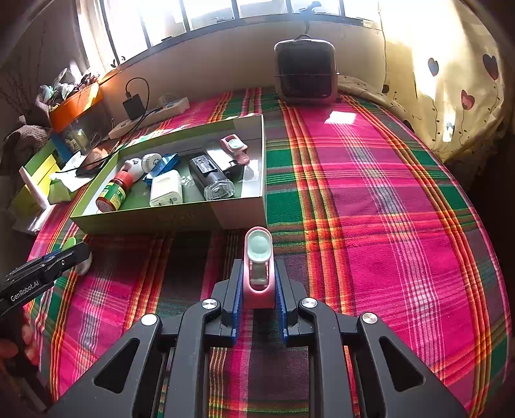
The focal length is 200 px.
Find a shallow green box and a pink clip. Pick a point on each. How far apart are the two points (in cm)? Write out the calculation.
Shallow green box: at (244, 211), depth ≈ 14.5 cm
Pink clip: at (258, 257), depth ≈ 11.5 cm
Offset across the image ≈ 3.0 cm
Depth offset = 14.5 − 11.5 = 3.0 cm
Straight-line distance = √(offset across the image² + depth offset²) = √(3.0² + 3.0²) = 4.2 cm
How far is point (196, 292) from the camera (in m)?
0.13
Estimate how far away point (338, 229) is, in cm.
14.7
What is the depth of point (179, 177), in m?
0.21
